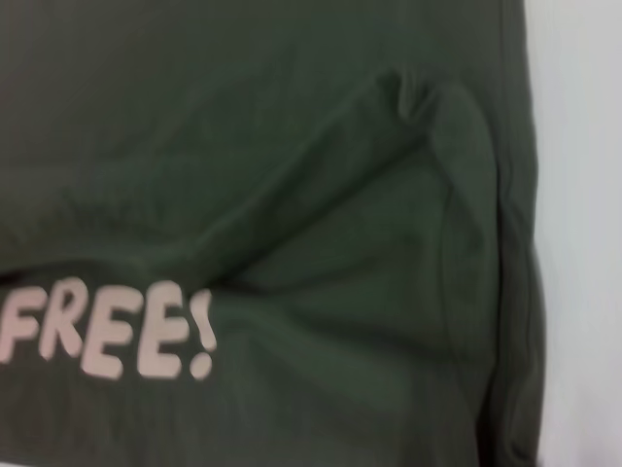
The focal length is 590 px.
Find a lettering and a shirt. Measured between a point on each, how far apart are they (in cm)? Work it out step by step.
Lettering: pixel (107, 335), depth ≈ 35.6 cm
Shirt: pixel (243, 146), depth ≈ 36.2 cm
Difference across the image ≈ 14.0 cm
Depth difference = 36.2 - 35.6 = 0.6 cm
Distance = sqrt(difference across the image^2 + depth difference^2) = sqrt(14.0^2 + 0.6^2) = 14.0 cm
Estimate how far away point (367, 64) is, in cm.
33.9
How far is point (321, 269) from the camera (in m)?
0.31
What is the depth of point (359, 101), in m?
0.33
